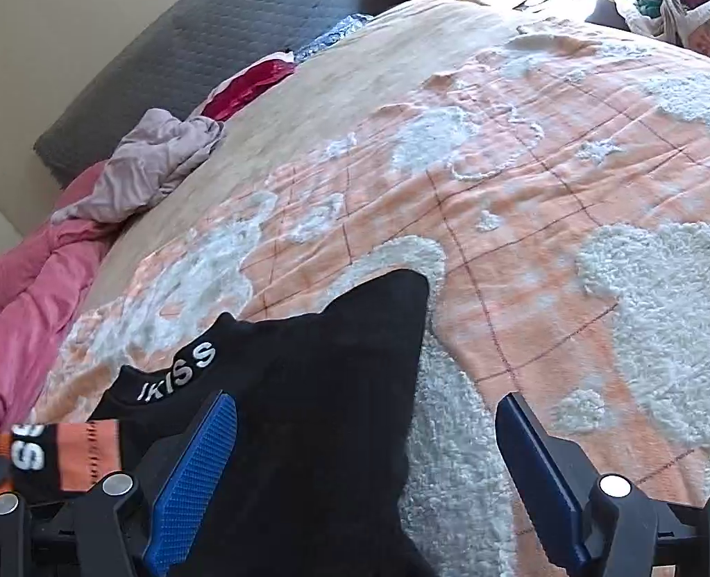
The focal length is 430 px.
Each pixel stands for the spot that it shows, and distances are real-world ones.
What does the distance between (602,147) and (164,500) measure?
12.03 inches

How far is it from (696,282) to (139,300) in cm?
60.2

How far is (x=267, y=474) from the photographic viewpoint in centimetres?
19.8

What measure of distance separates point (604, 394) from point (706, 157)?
6.75 inches

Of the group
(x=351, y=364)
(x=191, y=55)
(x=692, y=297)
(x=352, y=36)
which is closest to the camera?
(x=692, y=297)

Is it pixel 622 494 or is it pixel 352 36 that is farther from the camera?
pixel 352 36

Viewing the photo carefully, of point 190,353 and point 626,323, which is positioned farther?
point 190,353

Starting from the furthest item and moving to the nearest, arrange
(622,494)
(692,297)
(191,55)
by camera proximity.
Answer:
(191,55) → (692,297) → (622,494)

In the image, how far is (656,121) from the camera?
0.750 feet

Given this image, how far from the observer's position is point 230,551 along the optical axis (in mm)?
170

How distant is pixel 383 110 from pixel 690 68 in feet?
1.31

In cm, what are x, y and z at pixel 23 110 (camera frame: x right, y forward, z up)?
(-203.3, 184.6, 108.7)

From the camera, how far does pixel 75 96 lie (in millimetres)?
1874

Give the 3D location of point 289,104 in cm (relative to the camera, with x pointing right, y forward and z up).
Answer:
(-16.7, 98.9, 46.0)

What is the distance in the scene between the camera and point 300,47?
1.69 m

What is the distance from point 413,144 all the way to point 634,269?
0.921 feet

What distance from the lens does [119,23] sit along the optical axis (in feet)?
5.58

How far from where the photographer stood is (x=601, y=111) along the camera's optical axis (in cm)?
27.4

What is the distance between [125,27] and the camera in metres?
1.72

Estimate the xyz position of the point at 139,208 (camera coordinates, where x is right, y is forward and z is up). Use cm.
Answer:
(-62.0, 109.8, 22.8)

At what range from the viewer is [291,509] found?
175 millimetres

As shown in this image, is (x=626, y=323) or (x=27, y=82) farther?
(x=27, y=82)

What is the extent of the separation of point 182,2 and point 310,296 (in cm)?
210.9
